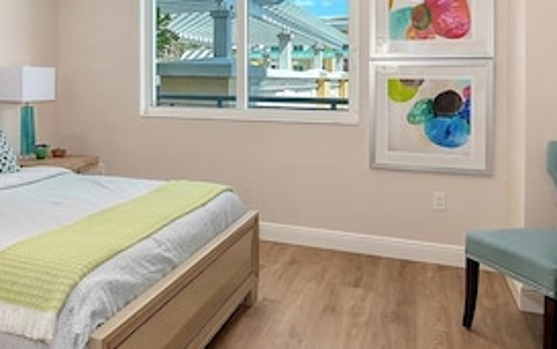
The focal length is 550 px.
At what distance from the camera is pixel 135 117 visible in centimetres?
463

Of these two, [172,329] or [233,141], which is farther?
[233,141]

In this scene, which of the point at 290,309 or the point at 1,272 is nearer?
the point at 1,272

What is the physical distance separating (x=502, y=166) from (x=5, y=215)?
312cm

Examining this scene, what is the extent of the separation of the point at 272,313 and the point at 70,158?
2099 mm

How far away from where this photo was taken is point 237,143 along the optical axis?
4500 mm

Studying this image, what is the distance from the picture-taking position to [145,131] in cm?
464

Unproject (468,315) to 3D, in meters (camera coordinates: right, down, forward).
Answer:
(0.90, 0.67, 3.24)

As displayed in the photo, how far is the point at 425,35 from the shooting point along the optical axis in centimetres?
399

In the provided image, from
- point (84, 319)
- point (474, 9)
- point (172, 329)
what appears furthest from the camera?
point (474, 9)

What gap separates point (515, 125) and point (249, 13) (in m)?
2.00

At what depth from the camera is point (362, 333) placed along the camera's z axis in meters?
3.11

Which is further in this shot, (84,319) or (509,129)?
(509,129)

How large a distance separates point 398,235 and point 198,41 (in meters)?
2.13

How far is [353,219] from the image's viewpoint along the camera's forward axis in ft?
14.3

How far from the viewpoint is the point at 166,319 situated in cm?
217

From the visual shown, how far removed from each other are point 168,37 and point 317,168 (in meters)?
1.67

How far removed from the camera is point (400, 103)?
412cm

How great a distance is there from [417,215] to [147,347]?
264 cm

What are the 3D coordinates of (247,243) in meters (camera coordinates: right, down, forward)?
(-0.20, 0.37, 3.20)

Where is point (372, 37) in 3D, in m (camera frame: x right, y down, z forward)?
(0.64, -0.99, 4.07)

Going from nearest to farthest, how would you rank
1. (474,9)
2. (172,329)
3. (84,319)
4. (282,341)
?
(84,319)
(172,329)
(282,341)
(474,9)

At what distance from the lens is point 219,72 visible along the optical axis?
4553mm
